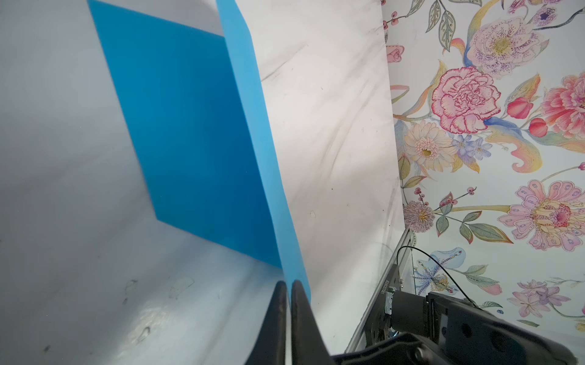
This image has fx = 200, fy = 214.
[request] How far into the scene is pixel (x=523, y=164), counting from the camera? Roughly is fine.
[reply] around 0.47 metres
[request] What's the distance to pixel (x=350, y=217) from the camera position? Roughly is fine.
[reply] around 0.30 metres
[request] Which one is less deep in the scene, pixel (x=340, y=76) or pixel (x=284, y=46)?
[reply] pixel (x=284, y=46)
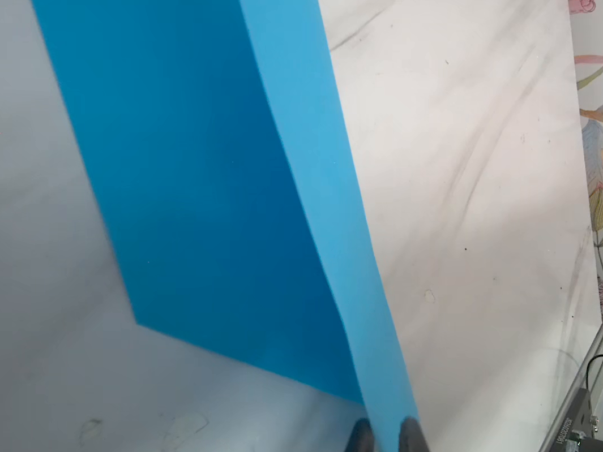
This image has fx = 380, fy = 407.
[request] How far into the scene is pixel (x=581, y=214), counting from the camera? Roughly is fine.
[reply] around 0.45 metres
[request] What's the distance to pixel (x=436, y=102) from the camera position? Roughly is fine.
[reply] around 0.23 metres
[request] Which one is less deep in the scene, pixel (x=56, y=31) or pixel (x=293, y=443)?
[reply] pixel (x=56, y=31)
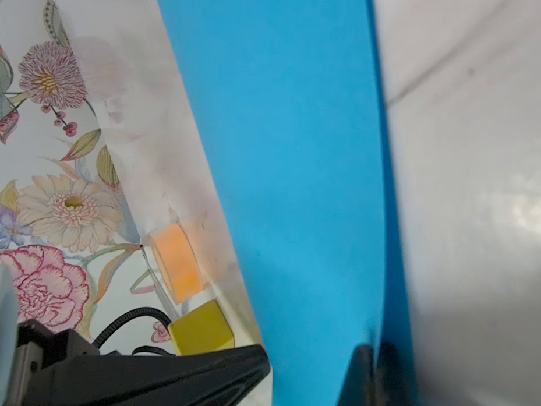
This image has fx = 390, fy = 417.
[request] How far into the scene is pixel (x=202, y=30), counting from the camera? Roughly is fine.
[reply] around 0.12 metres
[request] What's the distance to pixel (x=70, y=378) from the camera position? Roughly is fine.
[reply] around 0.19 metres
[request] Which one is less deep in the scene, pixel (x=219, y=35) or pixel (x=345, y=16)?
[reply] pixel (x=345, y=16)
